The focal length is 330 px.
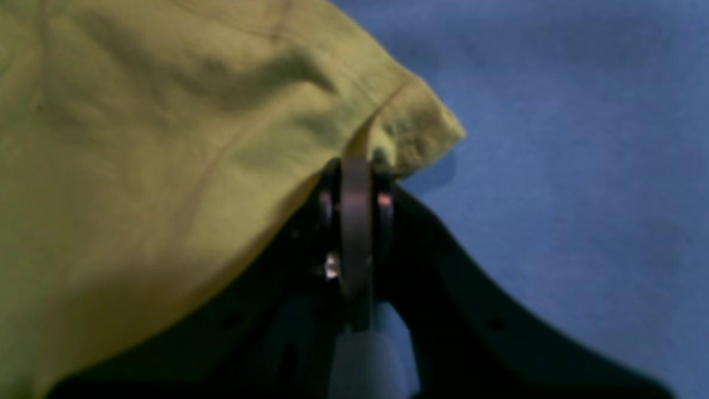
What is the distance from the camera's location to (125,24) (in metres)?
0.130

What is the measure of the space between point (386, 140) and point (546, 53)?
62mm

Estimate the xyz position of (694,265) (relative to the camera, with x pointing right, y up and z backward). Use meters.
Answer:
(0.099, -0.019, -0.091)

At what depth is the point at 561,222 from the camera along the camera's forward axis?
0.331ft

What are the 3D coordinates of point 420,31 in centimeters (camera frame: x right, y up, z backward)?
(2.4, 6.1, -11.8)

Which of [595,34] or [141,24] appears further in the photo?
[141,24]

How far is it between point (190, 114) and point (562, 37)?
0.135m

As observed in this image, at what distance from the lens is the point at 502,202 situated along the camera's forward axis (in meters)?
0.106

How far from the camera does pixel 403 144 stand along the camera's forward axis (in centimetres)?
10.4

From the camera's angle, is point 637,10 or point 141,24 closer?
point 637,10

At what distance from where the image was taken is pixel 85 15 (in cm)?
13.4

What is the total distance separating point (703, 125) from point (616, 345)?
0.233 feet

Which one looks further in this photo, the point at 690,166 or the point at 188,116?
the point at 188,116

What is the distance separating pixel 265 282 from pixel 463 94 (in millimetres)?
89

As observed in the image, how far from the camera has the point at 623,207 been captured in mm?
97

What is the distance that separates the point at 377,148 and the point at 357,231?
2.8 cm

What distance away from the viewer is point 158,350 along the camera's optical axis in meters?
0.053

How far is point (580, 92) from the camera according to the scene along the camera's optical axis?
0.338 feet

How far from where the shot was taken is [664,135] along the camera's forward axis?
3.79 inches

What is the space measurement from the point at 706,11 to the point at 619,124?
0.044 metres

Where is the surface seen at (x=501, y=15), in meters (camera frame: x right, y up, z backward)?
(0.051, 0.063, -0.112)
